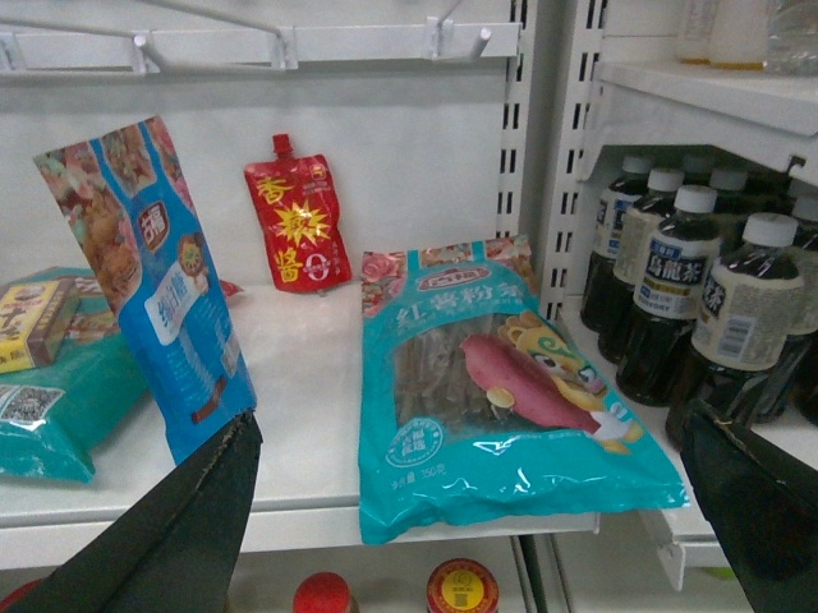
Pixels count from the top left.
Determine the axial distance between the fingertips and the teal snack bag at pixel (490, 422).
approx. 19.1 centimeters
is the teal snack bag at pixel (490, 422) more right than the gripper fingers
yes
